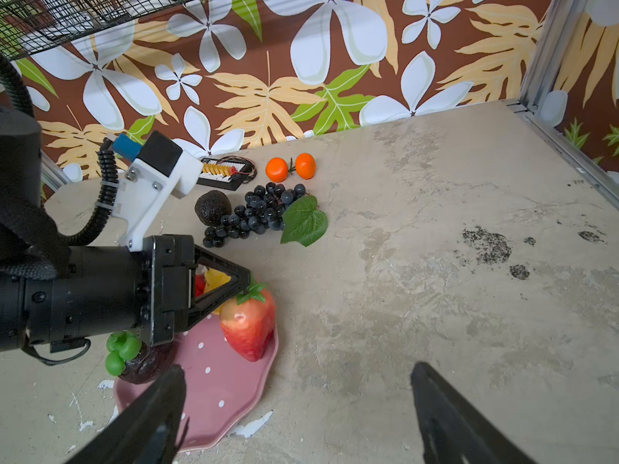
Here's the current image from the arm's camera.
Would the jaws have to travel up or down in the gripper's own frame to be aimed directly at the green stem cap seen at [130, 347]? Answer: In gripper coordinates, the vertical direction toward the green stem cap seen at [130, 347] is down.
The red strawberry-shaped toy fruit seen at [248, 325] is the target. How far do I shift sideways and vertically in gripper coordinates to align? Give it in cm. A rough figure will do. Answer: In gripper coordinates, pointing the fingers straight at the red strawberry-shaped toy fruit seen at [248, 325] calls for a shift of 5 centimeters left and 10 centimeters down.
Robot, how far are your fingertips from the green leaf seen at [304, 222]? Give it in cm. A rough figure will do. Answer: The green leaf seen at [304, 222] sits 30 centimeters from the gripper's fingertips.
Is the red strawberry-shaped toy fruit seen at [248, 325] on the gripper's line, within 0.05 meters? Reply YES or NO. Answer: NO.
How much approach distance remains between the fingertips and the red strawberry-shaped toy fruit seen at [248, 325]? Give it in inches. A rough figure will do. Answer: The forward offset of the red strawberry-shaped toy fruit seen at [248, 325] from the gripper's fingertips along the gripper's axis is 5 inches.
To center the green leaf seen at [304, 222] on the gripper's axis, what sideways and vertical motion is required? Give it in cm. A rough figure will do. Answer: To center the green leaf seen at [304, 222] on the tool axis, the gripper moves 1 centimeter right and 7 centimeters down.
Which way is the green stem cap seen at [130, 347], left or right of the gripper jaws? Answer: For alignment with the green stem cap seen at [130, 347], the direction of travel is left.
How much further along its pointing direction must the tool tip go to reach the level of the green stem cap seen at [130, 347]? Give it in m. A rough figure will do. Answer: The forward distance from the fingertips along the gripper's axis to the green stem cap seen at [130, 347] is 0.12 meters.
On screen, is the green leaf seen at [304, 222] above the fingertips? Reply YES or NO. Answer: YES.
